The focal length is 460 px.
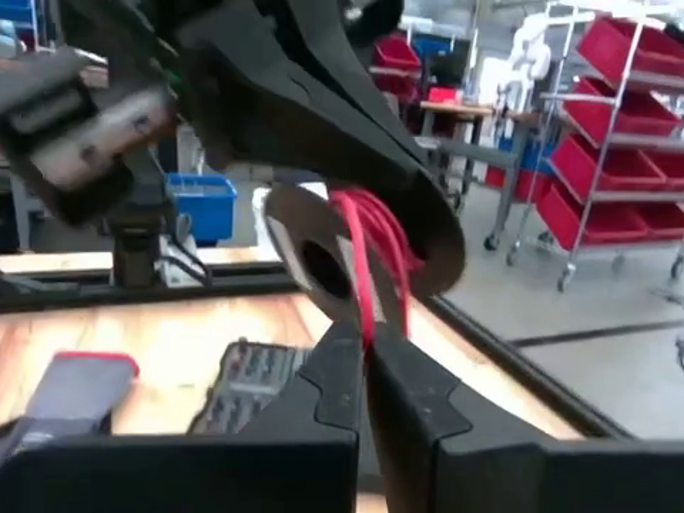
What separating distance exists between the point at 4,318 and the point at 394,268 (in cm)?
50.7

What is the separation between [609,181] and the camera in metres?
2.764

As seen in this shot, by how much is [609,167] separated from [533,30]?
3.372ft

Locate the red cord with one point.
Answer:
(361, 260)

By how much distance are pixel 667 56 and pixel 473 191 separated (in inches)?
73.85

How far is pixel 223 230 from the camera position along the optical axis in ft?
6.423

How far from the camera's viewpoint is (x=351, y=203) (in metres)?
0.145

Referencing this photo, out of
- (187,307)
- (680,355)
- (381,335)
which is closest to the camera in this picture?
(381,335)

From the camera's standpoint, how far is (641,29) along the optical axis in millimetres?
2530

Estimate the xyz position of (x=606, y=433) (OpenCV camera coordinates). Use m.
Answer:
(0.222, 0.150, 0.398)

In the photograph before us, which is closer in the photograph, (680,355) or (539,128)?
(680,355)

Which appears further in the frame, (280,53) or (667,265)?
(667,265)

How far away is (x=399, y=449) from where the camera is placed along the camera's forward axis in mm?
75

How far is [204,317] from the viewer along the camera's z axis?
53.3cm

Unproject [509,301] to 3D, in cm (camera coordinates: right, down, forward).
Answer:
(93.3, 25.1, 263.2)

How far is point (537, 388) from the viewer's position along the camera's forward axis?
1.521ft

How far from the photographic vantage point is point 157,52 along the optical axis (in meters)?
0.154

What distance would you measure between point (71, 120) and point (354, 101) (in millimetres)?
88
